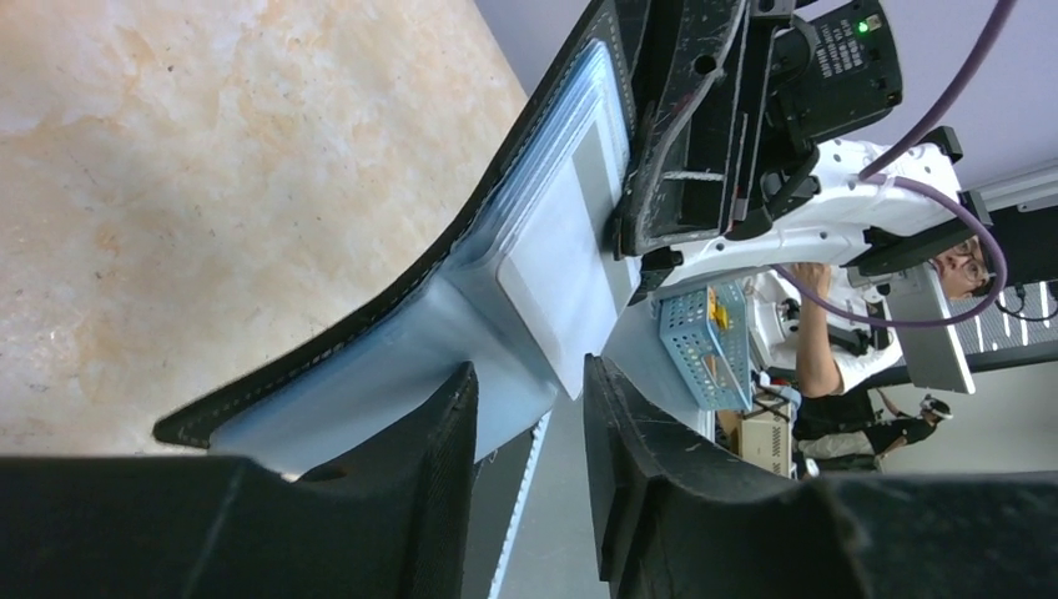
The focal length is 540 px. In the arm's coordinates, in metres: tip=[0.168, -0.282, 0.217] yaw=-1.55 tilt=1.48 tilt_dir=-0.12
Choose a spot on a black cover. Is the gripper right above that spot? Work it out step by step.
Black cover: at (189, 424)
Spot straight below the gripper: (184, 469)
Error right in the image ≈ -0.057 m
Error up in the image ≈ -0.018 m (measured parallel to the ground, though from here the point appears above the landing spot)
Image right, in the arm's axes = (cos(yaw), sin(yaw)) = (cos(-1.55), sin(-1.55)) = (0.021, -1.000)
Image up, in the arm's axes = (-sin(yaw), cos(yaw)) = (1.000, 0.021)
Move = error right × image right + error up × image up = -0.057 × (0.021, -1.000) + (-0.018) × (1.000, 0.021) = (-0.019, 0.057) m
New position = tip + move = (0.168, -0.282) + (-0.019, 0.057) = (0.149, -0.225) m
Distance to move = √((-0.019)² + 0.057²) = 0.060 m
Lined up (within 0.02 m)? 0.060 ≥ 0.02, so no
